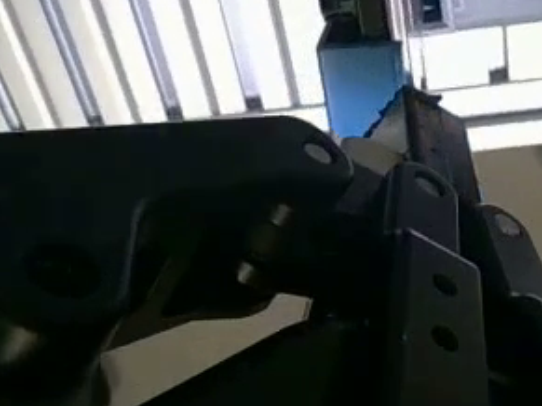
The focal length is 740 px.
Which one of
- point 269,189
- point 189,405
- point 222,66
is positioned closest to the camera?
point 189,405

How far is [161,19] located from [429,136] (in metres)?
0.237

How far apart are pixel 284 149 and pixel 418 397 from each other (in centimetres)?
4.8

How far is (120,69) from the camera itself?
374mm

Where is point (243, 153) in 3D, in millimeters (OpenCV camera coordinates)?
(-4, -7, 106)

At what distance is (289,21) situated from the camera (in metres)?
0.344

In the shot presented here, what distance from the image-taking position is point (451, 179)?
0.134 meters

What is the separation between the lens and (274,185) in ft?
0.346

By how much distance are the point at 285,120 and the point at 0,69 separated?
302mm

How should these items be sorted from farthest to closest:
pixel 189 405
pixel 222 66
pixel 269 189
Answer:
pixel 222 66, pixel 269 189, pixel 189 405

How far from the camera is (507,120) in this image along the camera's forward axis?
35.6 cm

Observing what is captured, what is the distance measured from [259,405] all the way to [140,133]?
0.136 feet

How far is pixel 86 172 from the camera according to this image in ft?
0.300

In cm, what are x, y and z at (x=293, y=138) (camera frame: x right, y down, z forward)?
(0.4, -1.0, 11.5)

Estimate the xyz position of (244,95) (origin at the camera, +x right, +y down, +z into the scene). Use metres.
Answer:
(-0.012, -0.054, 0.373)

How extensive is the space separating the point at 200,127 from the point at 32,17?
0.286m

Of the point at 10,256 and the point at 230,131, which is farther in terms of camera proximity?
the point at 230,131

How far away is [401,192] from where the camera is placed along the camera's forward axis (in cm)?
11.3

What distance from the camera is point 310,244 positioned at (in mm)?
112

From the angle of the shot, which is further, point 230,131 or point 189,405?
point 230,131

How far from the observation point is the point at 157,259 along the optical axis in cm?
9.9

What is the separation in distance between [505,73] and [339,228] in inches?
10.37

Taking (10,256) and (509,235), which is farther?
(509,235)
